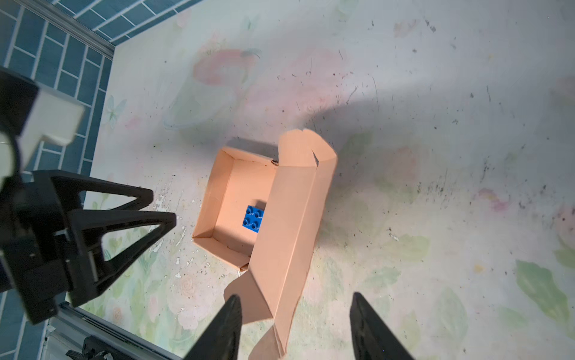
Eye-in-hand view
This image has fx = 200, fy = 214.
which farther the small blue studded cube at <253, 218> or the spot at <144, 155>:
the spot at <144, 155>
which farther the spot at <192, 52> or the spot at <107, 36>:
the spot at <107, 36>
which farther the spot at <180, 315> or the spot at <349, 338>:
the spot at <180, 315>
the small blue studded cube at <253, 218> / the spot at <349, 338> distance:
193 mm
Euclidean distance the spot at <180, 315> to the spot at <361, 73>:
486 mm
